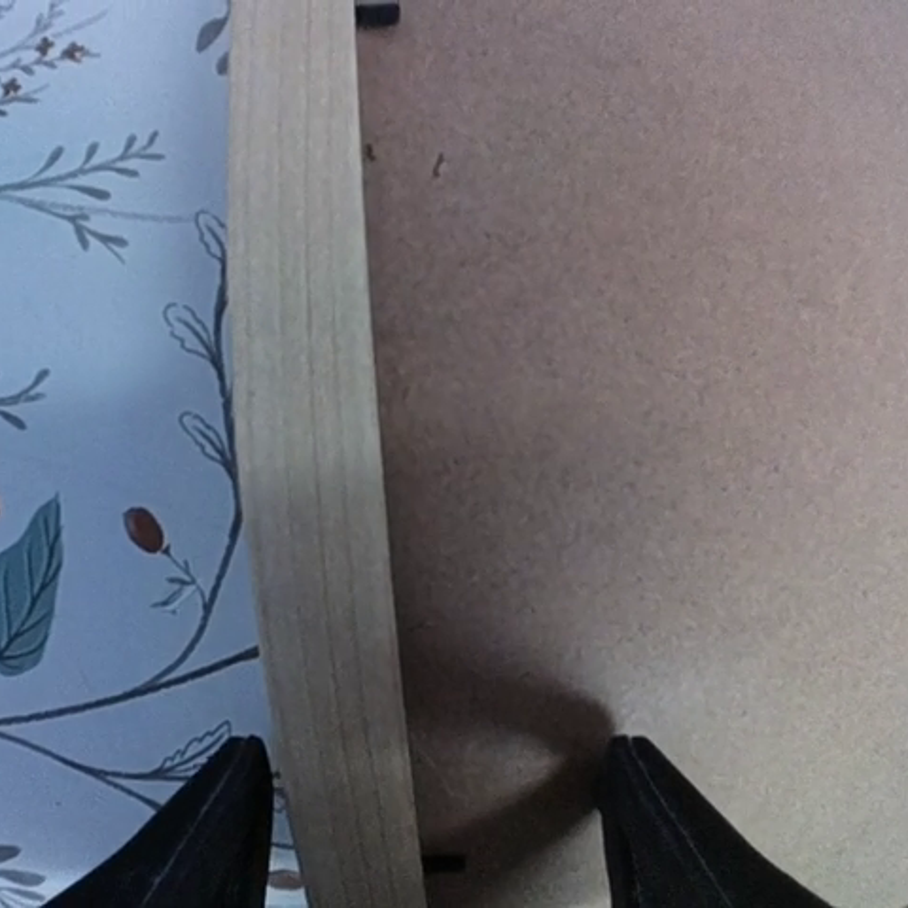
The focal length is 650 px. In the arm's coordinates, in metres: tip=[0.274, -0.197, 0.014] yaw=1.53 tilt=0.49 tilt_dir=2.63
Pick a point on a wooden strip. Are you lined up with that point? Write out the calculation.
Wooden strip: pixel (299, 282)
Going straight down, the gripper lands at: (437, 771)
Gap right in the image ≈ -0.020 m
Gap up in the image ≈ 0.072 m
Image right, in the arm's axes = (cos(yaw), sin(yaw)) = (cos(1.53), sin(1.53)) = (0.041, 0.999)
Image up, in the arm's axes = (-sin(yaw), cos(yaw)) = (-0.999, 0.041)
Move = gap right · image right + gap up · image up = -0.020 · (0.041, 0.999) + 0.072 · (-0.999, 0.041) = (-0.073, -0.017) m
Goal = tip + move = (0.274, -0.197) + (-0.073, -0.017) = (0.201, -0.214) m
Distance to move = √((-0.073)² + (-0.017)²) = 0.075 m
Lined up (within 0.02 m)? 0.075 ≥ 0.02, so no
